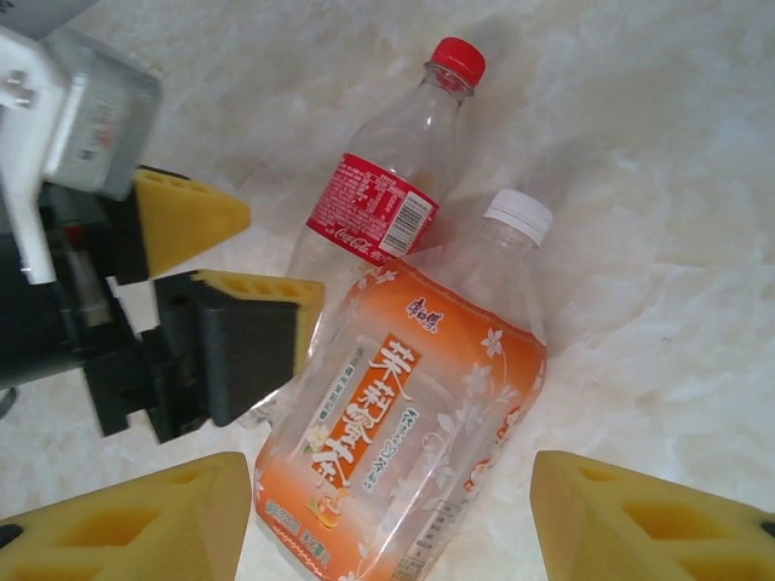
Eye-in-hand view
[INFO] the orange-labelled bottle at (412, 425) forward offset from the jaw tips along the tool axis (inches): 3
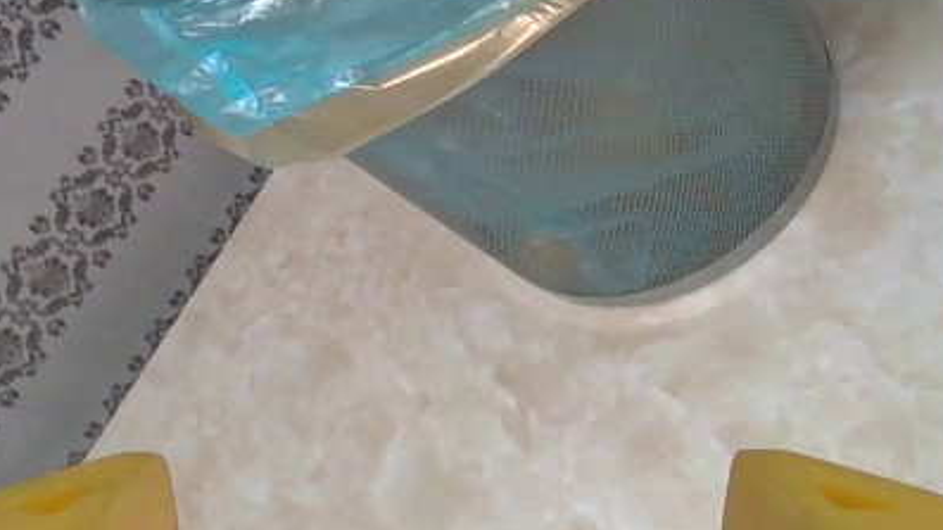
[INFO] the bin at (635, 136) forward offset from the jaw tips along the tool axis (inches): 10
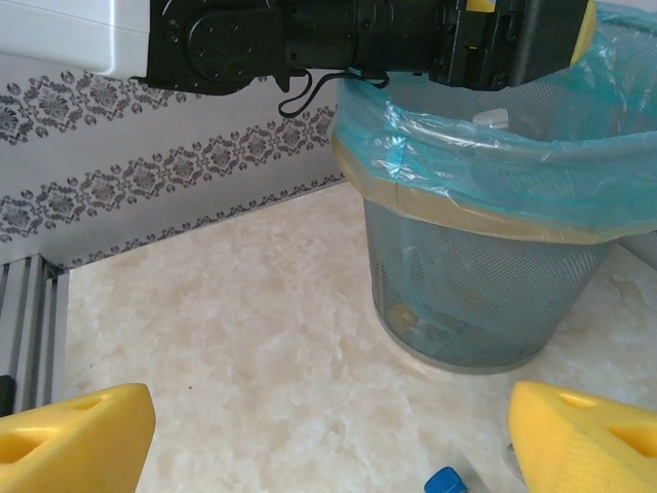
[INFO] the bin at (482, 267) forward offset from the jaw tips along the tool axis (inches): 8
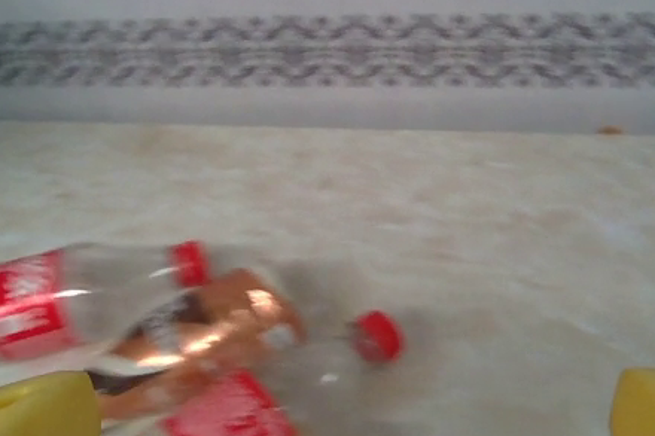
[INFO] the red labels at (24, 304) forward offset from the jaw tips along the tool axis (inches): 8
